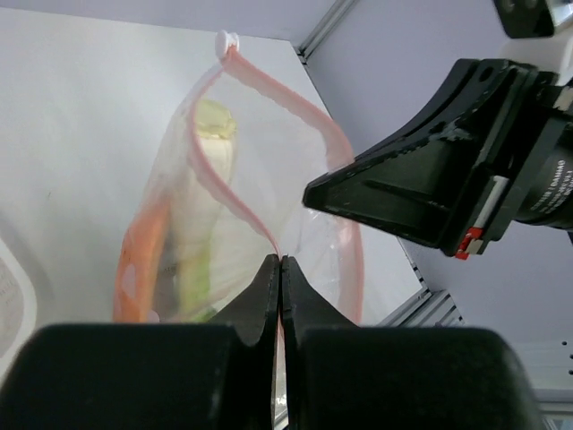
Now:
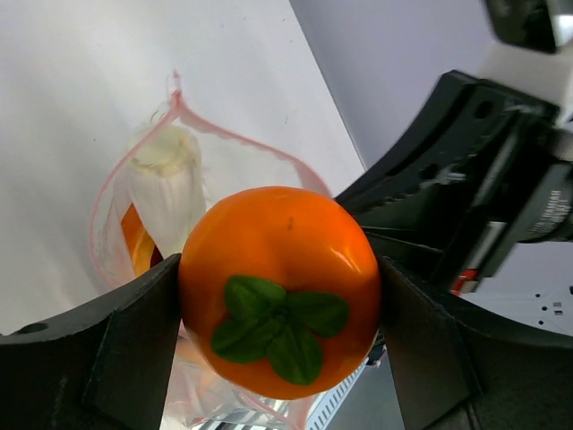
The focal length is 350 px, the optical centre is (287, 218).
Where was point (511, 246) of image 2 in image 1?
moved
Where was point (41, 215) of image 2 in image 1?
[107, 255]
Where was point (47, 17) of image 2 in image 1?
[131, 119]
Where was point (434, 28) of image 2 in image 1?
hidden
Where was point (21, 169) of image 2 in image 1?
[98, 221]
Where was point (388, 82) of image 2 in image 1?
hidden
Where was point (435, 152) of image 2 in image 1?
moved
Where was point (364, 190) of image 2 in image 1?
moved
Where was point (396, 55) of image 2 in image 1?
hidden
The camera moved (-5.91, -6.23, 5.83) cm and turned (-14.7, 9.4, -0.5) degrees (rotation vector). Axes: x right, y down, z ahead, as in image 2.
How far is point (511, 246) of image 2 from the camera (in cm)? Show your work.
Same point in image 1: it moved, so can't triangulate
Depth ~ 16.5 cm
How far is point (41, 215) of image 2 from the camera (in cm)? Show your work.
Same point in image 1: (107, 255)
Lens distortion: small
With the camera's turn undone = (107, 255) rotated by (14.7, -9.4, 0.5) degrees = (25, 162)
Shift in y = 162 - 215 = -53 px
Pixels from centre = 162 - 218 = -56 px
Depth = (focal length * move down - pixels from centre * move ahead) / shift = (350 * (-6.23) - (-56) * 5.83) / (-53) = (-2180.5 - (-326.48)) / (-53) = -1854.02 / (-53) = 35.0 cm
